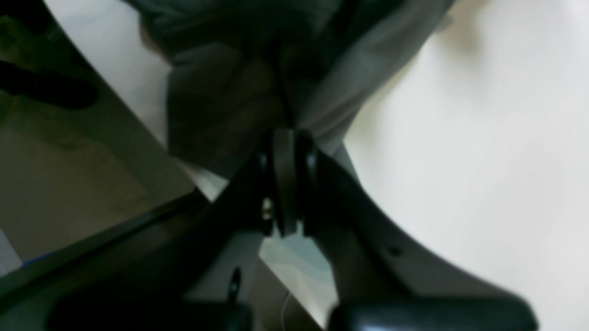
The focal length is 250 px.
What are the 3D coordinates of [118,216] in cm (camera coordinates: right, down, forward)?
(-64.9, 18.5, 91.9)

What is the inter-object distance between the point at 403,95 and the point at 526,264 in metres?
0.120

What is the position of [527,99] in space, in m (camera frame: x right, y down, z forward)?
(0.123, -0.035, 0.133)

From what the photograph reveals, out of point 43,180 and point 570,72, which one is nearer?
point 570,72

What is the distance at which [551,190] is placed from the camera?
0.448 feet

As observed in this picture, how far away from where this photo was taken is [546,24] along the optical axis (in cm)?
12.8

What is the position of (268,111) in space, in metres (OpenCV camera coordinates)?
(-0.014, -0.029, 0.134)

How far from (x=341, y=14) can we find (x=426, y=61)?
52mm

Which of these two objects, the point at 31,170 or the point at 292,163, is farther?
the point at 31,170

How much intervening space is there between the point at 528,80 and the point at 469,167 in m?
0.054

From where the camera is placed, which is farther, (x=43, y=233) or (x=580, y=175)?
(x=43, y=233)

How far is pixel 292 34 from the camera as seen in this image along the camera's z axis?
0.135 meters

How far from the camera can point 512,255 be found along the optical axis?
0.142m

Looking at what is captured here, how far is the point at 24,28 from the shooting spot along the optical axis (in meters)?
0.844

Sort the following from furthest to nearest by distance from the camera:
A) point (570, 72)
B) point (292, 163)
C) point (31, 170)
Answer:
point (31, 170), point (570, 72), point (292, 163)

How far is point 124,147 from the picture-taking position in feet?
2.904

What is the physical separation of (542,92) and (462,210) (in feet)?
0.246

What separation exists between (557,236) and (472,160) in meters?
0.065

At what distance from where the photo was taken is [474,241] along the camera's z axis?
0.473 ft

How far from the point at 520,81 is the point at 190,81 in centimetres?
17.5

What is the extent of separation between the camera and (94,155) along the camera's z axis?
0.894 meters

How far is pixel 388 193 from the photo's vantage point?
144 millimetres

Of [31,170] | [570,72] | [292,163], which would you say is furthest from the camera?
[31,170]
